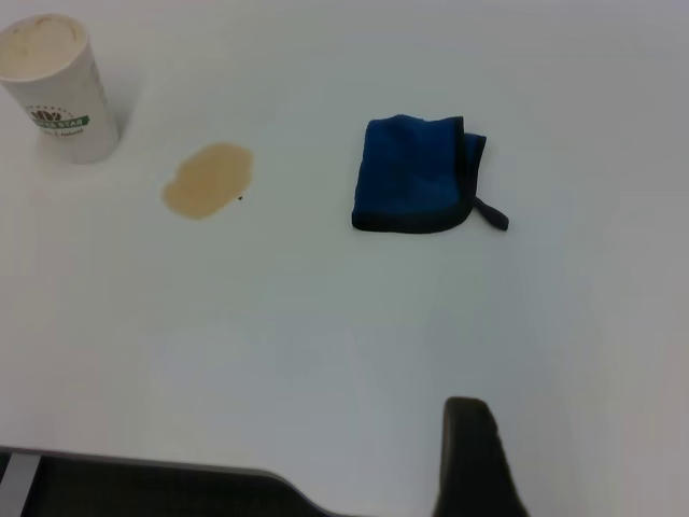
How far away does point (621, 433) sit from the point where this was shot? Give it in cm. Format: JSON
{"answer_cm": 46.7}
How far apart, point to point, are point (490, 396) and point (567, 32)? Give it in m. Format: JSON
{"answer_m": 0.425}
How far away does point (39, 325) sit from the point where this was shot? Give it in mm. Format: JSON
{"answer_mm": 546}
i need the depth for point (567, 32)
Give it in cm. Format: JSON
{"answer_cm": 70.0}
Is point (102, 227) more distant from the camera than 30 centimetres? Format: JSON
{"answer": true}
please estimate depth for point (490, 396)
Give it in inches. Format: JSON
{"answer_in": 19.2}
